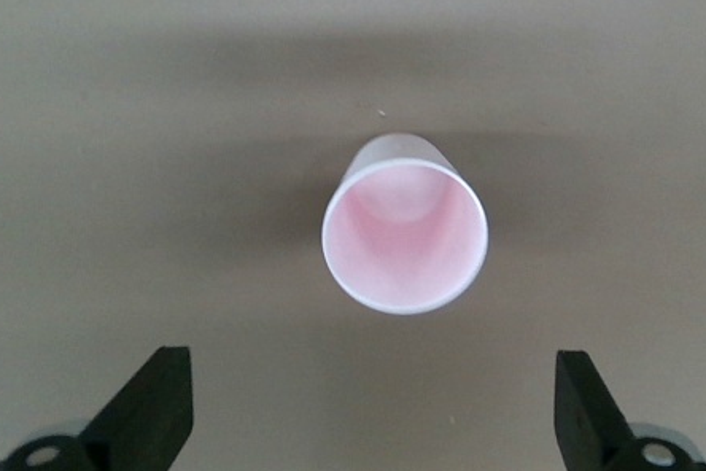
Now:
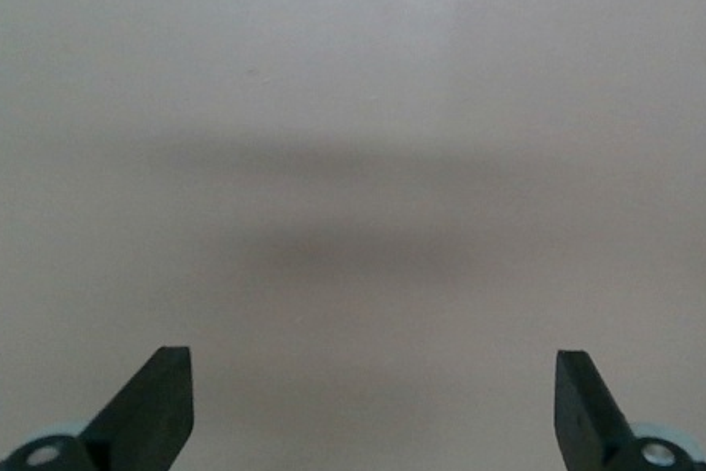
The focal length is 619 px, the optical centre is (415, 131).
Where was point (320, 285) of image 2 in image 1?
[476, 375]
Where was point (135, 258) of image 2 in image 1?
[224, 367]
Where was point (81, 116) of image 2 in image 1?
[122, 190]
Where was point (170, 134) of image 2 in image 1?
[252, 201]
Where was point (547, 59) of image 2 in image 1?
out of view
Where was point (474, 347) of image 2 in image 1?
[682, 429]
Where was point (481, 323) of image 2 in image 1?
[691, 400]
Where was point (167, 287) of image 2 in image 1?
[271, 397]
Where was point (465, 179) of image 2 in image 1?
[672, 219]
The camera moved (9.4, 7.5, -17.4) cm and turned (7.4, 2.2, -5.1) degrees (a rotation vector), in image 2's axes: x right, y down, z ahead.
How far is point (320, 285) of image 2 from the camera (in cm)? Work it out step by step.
In image 1: (476, 375)
Lens distortion: small
With the camera's turn undone = (476, 375) rotated by (-7.4, -2.2, 5.1) degrees = (428, 476)
Shift in y = 476 − 285 = 191 px
Pixels from centre = 476 − 131 = 345 px
Depth = (focal length × move down − pixels from centre × move ahead) / shift = (619 × 7.5 − 345 × (-17.4)) / 191 = (4642.5 − (-6003)) / 191 = 10645.5 / 191 = 55.7 cm
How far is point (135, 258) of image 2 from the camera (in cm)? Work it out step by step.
In image 1: (224, 367)
Lens distortion: small
With the camera's turn undone = (224, 367) rotated by (-7.4, -2.2, 5.1) degrees = (160, 447)
Shift in y = 447 − 258 = 189 px
Pixels from centre = 447 − 131 = 316 px
Depth = (focal length × move down − pixels from centre × move ahead) / shift = (619 × 7.5 − 316 × (-17.4)) / 189 = (4642.5 − (-5498.4)) / 189 = 10140.9 / 189 = 53.7 cm
